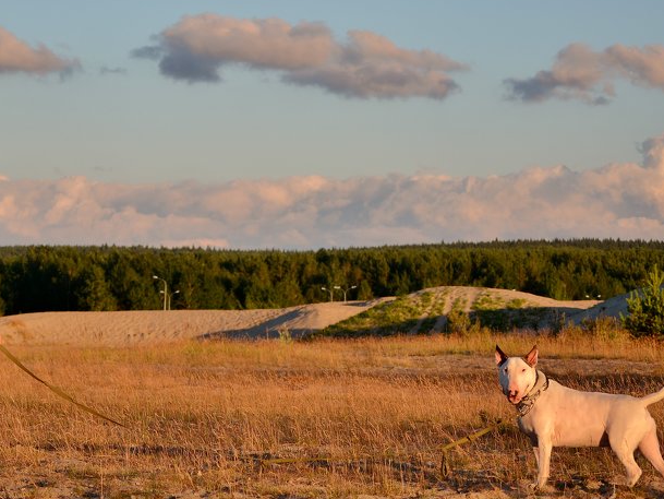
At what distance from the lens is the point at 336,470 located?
9.25 meters

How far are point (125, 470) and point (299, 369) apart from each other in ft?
47.6

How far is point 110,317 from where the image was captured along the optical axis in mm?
57723

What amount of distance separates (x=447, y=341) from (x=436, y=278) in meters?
47.9

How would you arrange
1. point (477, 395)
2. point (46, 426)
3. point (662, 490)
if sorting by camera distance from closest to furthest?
point (662, 490), point (46, 426), point (477, 395)

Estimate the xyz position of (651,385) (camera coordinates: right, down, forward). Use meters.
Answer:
(5.65, 2.42, 19.30)

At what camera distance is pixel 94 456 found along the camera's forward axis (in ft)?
34.2

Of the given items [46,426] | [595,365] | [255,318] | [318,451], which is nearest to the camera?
[318,451]

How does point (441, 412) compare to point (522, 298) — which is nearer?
point (441, 412)

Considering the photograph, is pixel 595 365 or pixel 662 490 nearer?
pixel 662 490

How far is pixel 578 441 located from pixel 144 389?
11.7 meters

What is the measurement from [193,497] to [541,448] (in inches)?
102

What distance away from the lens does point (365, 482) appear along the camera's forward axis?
28.1 ft

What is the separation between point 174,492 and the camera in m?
8.14

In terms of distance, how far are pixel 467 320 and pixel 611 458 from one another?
93.5 ft

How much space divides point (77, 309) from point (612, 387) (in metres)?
58.4

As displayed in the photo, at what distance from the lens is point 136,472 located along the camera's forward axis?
921 centimetres

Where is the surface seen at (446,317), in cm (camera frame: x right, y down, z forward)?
(444, 264, 4197)

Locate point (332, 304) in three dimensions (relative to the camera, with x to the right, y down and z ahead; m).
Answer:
(-0.01, 2.52, 49.44)

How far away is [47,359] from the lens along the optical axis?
2724 centimetres

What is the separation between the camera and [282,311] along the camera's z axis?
5339 centimetres

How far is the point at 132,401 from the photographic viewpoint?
1592 centimetres

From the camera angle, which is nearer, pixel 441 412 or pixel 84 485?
pixel 84 485
